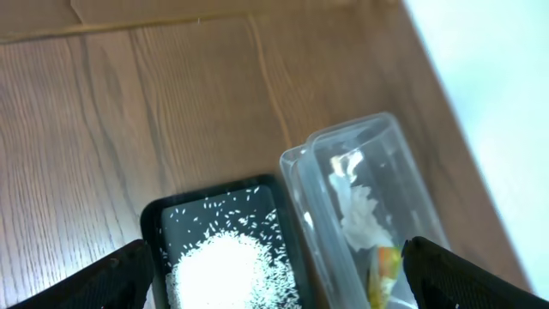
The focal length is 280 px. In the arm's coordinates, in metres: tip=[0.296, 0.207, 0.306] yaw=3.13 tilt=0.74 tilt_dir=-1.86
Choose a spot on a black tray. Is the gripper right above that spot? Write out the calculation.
Black tray: pixel (166, 240)
Going straight down, the gripper lands at: (219, 232)
Error right in the picture ≈ -0.071 m
Error up in the picture ≈ -0.012 m
Picture right, in the arm's axes = (cos(yaw), sin(yaw)) = (cos(3.13), sin(3.13)) = (-1.000, 0.012)
Picture up, in the arm's axes = (-sin(yaw), cos(yaw)) = (-0.012, -1.000)
Move = error right × picture right + error up × picture up = -0.071 × (-1.000, 0.012) + (-0.012) × (-0.012, -1.000) = (0.071, 0.011) m
Goal = tip + move = (0.296, 0.207) + (0.071, 0.011) = (0.367, 0.218) m
Distance to move = √(0.071² + 0.011²) = 0.072 m
Lined up (within 0.02 m)? 0.072 ≥ 0.02, so no
